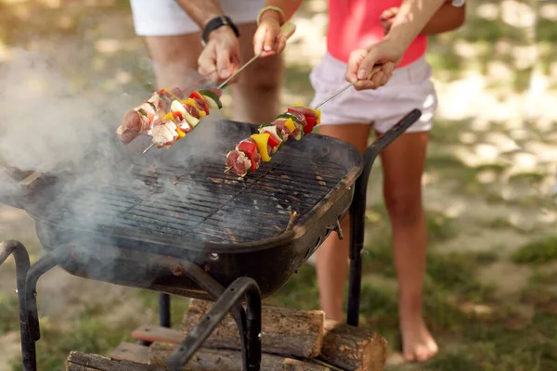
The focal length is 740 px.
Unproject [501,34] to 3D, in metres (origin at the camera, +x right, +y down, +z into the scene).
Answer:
(2.27, -1.53, 7.56)

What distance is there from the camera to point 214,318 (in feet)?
6.00

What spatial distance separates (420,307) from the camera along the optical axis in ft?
12.2

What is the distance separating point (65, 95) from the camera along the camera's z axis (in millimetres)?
3629

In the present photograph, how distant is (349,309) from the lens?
3.02 meters

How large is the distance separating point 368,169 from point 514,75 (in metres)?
4.51

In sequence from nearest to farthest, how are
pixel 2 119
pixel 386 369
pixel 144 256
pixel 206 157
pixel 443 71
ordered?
pixel 144 256 → pixel 206 157 → pixel 386 369 → pixel 2 119 → pixel 443 71

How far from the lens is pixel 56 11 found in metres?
8.23

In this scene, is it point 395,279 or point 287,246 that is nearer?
point 287,246

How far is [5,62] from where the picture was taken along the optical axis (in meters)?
6.71

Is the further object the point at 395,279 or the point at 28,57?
the point at 28,57

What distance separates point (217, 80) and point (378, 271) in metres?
1.78

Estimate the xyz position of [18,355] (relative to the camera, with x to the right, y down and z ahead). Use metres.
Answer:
(-1.25, 0.82, 3.57)

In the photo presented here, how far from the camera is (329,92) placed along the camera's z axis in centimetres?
333

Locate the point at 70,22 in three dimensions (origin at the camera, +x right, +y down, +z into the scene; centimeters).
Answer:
(-224, -175, 800)

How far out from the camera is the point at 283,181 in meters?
2.63

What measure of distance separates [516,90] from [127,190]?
4.90 m

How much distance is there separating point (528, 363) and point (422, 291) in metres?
0.74

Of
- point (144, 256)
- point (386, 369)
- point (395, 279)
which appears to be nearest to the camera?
point (144, 256)

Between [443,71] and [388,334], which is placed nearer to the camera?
[388,334]

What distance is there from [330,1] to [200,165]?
1061 mm

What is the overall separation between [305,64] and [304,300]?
379cm

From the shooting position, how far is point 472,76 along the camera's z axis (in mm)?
6859
